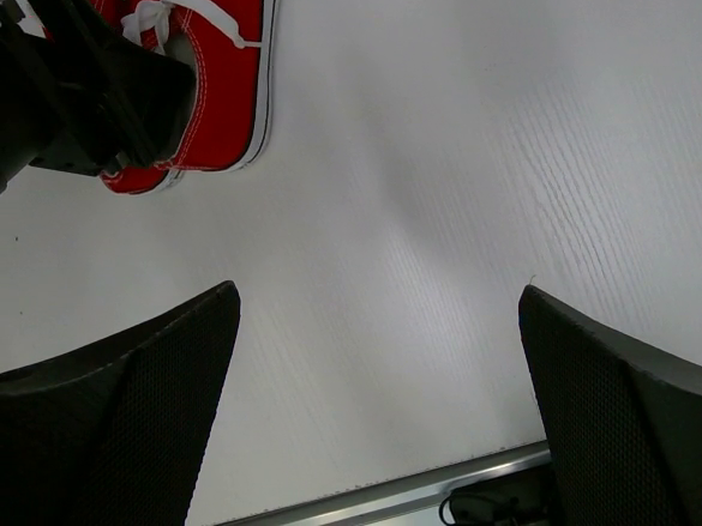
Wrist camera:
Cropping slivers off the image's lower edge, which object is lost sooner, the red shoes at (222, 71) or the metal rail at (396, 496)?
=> the metal rail
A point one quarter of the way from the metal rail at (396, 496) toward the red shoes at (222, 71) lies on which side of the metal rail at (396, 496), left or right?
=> left
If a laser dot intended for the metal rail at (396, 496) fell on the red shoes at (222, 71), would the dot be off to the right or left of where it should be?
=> left
